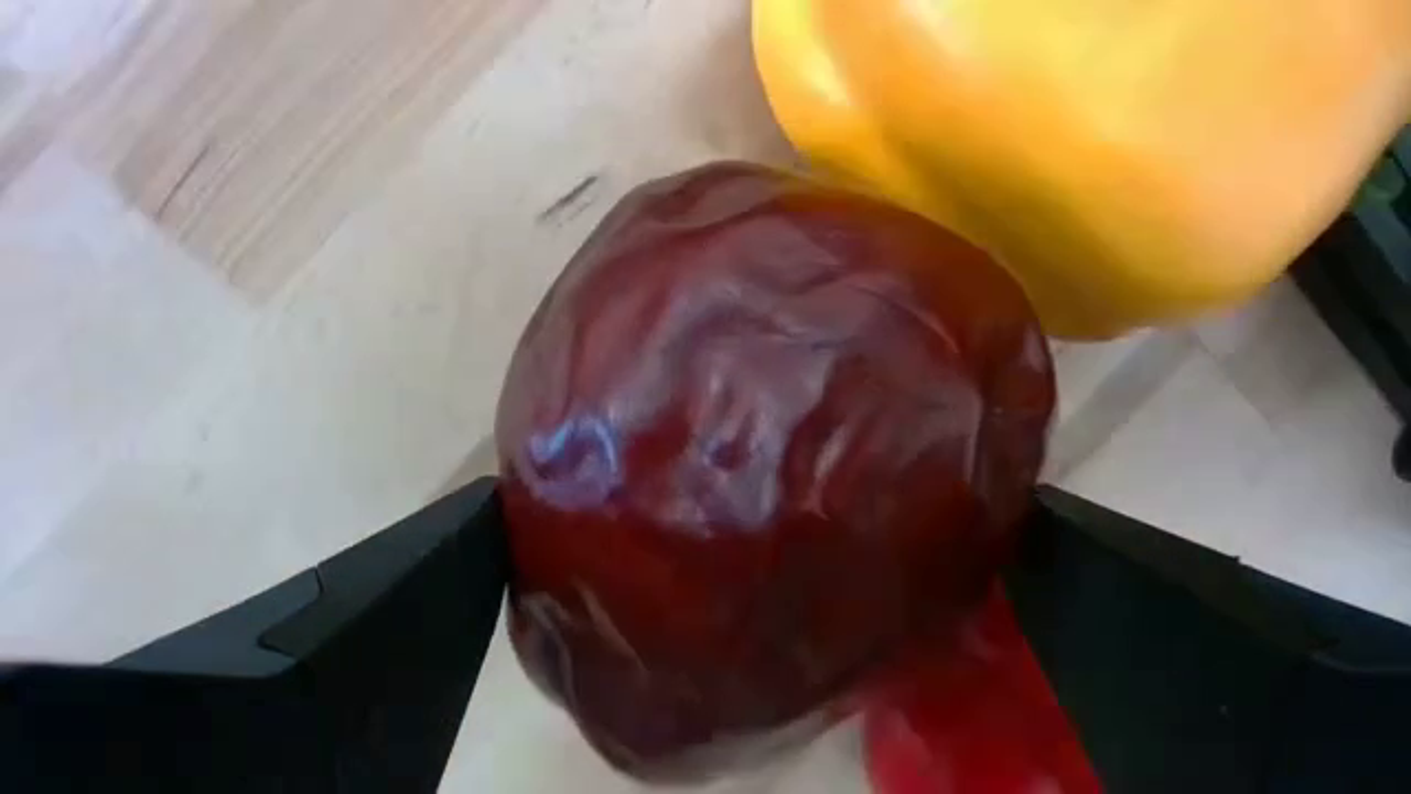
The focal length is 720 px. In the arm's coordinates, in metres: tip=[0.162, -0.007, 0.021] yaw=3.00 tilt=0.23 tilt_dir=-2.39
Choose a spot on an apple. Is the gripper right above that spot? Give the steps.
Apple: at (770, 451)
Going straight down, the gripper lands at: (770, 517)
Error right in the picture ≈ -0.007 m
Error up in the picture ≈ 0.017 m
Picture right, in the arm's axes = (cos(yaw), sin(yaw)) = (cos(3.00), sin(3.00)) = (-0.990, 0.141)
Picture up, in the arm's axes = (-sin(yaw), cos(yaw)) = (-0.141, -0.990)
Move = error right · picture right + error up · picture up = -0.007 · (-0.990, 0.141) + 0.017 · (-0.141, -0.990) = (0.005, -0.018) m
Goal = tip + move = (0.162, -0.007) + (0.005, -0.018) = (0.167, -0.025) m
Distance to move = √(0.005² + (-0.018)²) = 0.019 m
Lined up (within 0.02 m)? 0.019 < 0.02, so yes
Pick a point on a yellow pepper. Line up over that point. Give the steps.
Yellow pepper: at (1083, 133)
Going straight down, the gripper lands at: (770, 517)
Error right in the picture ≈ 0.033 m
Error up in the picture ≈ 0.053 m
Picture right, in the arm's axes = (cos(yaw), sin(yaw)) = (cos(3.00), sin(3.00)) = (-0.990, 0.141)
Picture up, in the arm's axes = (-sin(yaw), cos(yaw)) = (-0.141, -0.990)
Move = error right · picture right + error up · picture up = 0.033 · (-0.990, 0.141) + 0.053 · (-0.141, -0.990) = (-0.040, -0.048) m
Goal = tip + move = (0.162, -0.007) + (-0.040, -0.048) = (0.122, -0.055) m
Distance to move = √((-0.040)² + (-0.048)²) = 0.062 m
Already lined up (within 0.02 m)? 0.062 ≥ 0.02, so no
